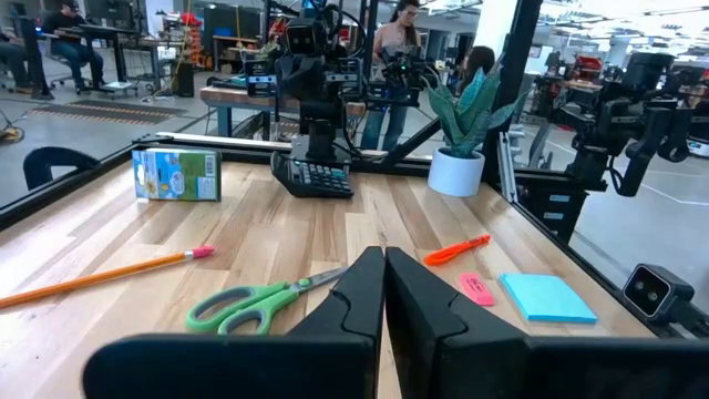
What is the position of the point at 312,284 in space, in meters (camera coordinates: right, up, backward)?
(-0.047, -0.087, -0.385)

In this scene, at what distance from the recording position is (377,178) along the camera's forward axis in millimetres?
735

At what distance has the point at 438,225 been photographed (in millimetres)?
561

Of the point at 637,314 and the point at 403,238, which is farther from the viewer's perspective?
the point at 403,238

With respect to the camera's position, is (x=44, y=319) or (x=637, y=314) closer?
(x=44, y=319)

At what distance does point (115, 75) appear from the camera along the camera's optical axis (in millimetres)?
4776

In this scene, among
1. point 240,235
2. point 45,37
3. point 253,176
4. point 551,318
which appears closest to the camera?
point 551,318

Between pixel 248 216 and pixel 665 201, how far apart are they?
453.5cm

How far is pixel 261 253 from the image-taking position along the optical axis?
43.9cm

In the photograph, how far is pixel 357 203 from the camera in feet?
1.998

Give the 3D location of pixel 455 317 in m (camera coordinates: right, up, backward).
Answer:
(0.018, -0.021, -0.065)

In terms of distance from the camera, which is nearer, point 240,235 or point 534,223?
point 240,235

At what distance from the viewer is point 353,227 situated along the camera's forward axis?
525 millimetres

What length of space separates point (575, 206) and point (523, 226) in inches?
12.41

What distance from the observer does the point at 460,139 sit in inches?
26.13

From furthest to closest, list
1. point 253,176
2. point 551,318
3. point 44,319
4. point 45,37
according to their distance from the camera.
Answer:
1. point 45,37
2. point 253,176
3. point 551,318
4. point 44,319

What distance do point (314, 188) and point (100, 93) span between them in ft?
18.733

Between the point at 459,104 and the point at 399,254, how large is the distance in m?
0.603

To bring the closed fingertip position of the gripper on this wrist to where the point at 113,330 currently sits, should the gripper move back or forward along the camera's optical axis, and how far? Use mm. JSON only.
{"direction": "forward", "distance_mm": 197}

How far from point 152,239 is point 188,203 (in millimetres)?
113

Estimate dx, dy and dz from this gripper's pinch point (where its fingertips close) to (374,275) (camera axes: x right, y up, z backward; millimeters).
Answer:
(-6, 2, 26)

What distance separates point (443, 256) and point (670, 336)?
24.3cm

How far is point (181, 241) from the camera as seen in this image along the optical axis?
1.463 ft

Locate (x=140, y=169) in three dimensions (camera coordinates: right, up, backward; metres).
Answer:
(-0.316, 0.049, -0.519)

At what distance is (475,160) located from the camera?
0.671 metres

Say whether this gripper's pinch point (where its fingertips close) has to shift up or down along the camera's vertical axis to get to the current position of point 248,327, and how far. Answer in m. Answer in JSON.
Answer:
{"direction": "down", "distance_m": 0.094}

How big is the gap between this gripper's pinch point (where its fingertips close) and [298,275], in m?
0.312
